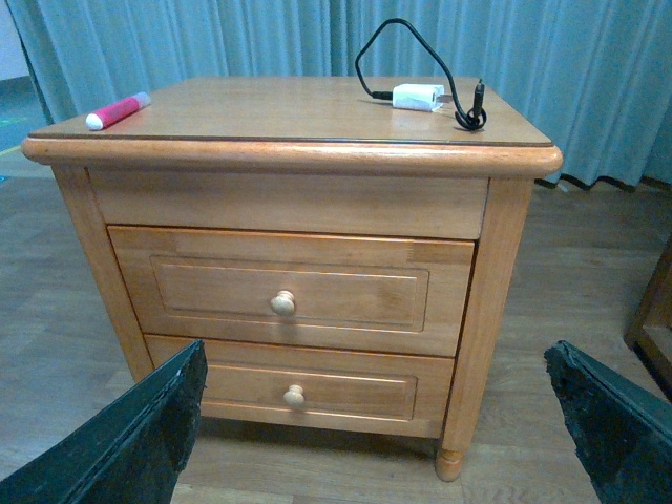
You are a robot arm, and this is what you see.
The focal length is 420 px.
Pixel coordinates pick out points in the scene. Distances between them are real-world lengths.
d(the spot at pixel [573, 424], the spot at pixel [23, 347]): 105.1 cm
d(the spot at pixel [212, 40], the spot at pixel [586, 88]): 125.0 cm
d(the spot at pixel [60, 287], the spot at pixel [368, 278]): 96.0 cm
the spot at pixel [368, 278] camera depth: 42.2 cm
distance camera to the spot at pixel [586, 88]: 137.4 cm
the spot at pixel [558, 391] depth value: 9.7 cm
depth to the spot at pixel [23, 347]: 86.0 cm
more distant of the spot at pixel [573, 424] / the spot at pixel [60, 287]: the spot at pixel [60, 287]
